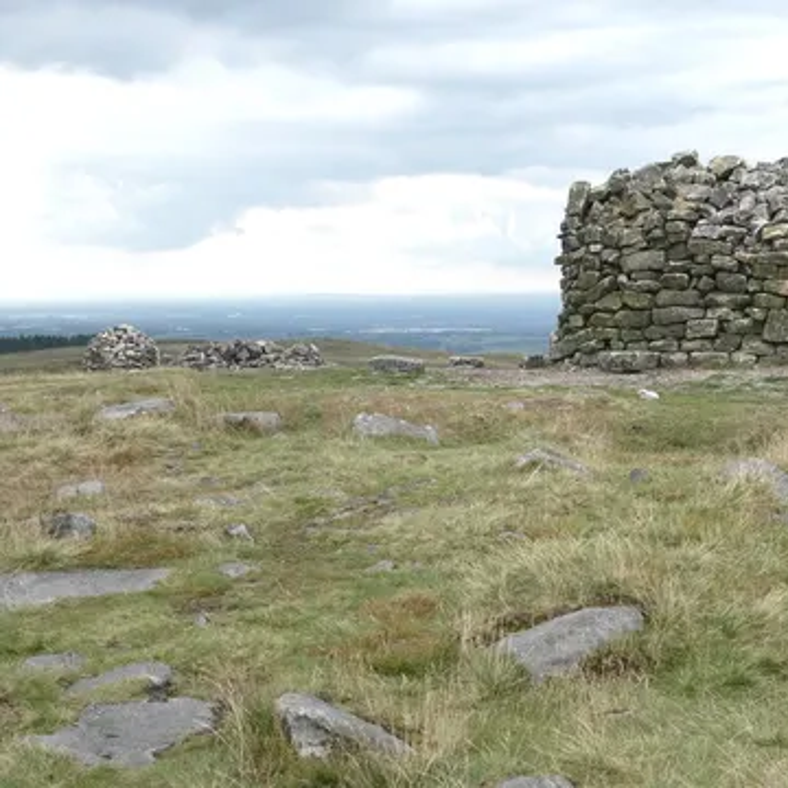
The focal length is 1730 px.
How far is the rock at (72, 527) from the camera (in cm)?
1030.0
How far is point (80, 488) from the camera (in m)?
11.650
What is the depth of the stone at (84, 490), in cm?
1170.0
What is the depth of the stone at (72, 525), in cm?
1030.0
